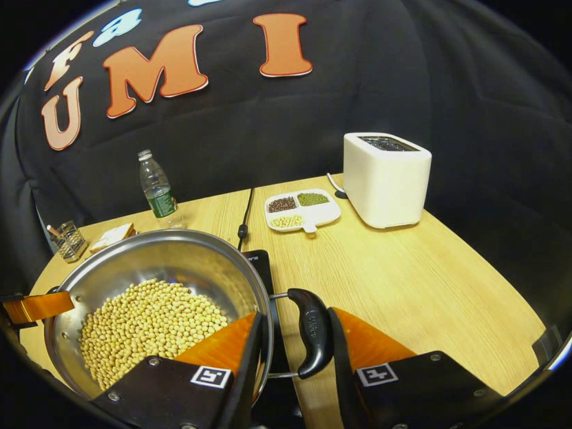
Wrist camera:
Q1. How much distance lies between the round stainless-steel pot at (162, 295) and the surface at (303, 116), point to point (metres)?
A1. About 0.603 metres, straight-line.

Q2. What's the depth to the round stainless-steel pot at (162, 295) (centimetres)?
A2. It's roughly 20.6 centimetres from the lens.

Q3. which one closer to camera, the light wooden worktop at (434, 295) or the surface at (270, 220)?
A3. The light wooden worktop at (434, 295) is closest.

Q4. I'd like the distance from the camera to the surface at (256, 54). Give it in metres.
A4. Close to 0.455 metres.

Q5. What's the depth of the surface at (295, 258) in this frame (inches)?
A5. Around 13.5 inches.

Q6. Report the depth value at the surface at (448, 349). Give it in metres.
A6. That's 0.148 metres.

